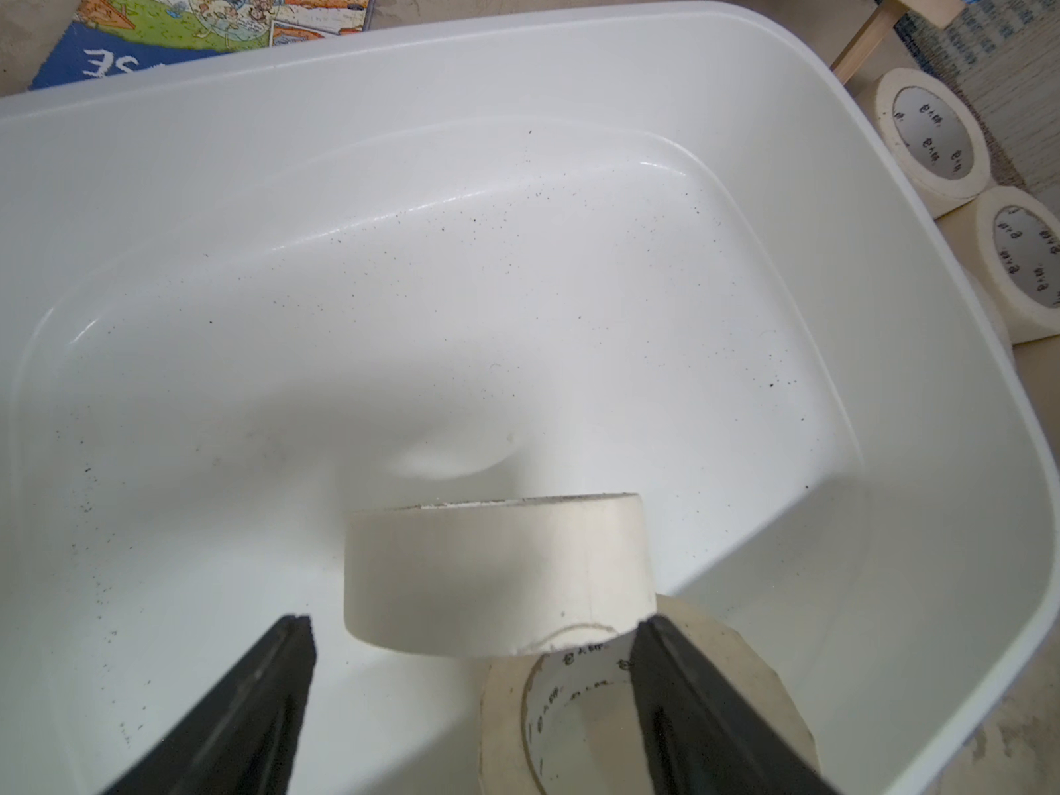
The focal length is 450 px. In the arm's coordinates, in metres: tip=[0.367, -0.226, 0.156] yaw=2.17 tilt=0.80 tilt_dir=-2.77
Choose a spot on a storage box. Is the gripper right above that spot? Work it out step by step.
Storage box: at (483, 40)
Spot straight below the gripper: (463, 619)
Error right in the image ≈ 0.006 m
Error up in the image ≈ 0.206 m
Image right, in the arm's axes = (cos(yaw), sin(yaw)) = (cos(2.17), sin(2.17)) = (-0.564, 0.826)
Image up, in the arm's axes = (-sin(yaw), cos(yaw)) = (-0.826, -0.564)
Move = error right · image right + error up · image up = 0.006 · (-0.564, 0.826) + 0.206 · (-0.826, -0.564) = (-0.174, -0.111) m
New position = tip + move = (0.367, -0.226) + (-0.174, -0.111) = (0.193, -0.337) m
Length of the move = √((-0.174)² + (-0.111)²) = 0.206 m
Lined up (within 0.02 m)? 0.206 ≥ 0.02, so no
